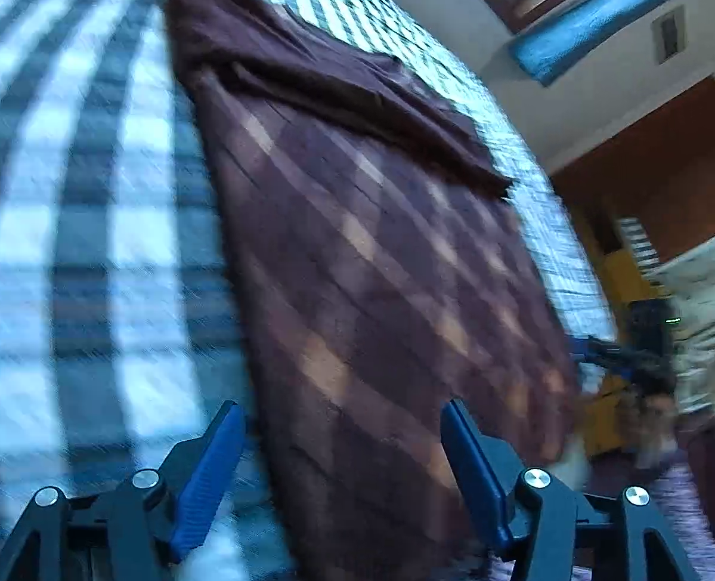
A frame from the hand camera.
quick q: the point at (176, 126) under 20 centimetres from the cam?
Answer: yes
distance from camera to the point at (440, 181), in centimetres? No need to be exact. Spell it out.
Answer: thirty-two centimetres
Depth check: which is nearer the camera, the point at (350, 19) or the point at (247, 82)?
Answer: the point at (247, 82)
Would the point at (443, 192) be more than 61 centimetres from the camera in this shot?
Answer: no
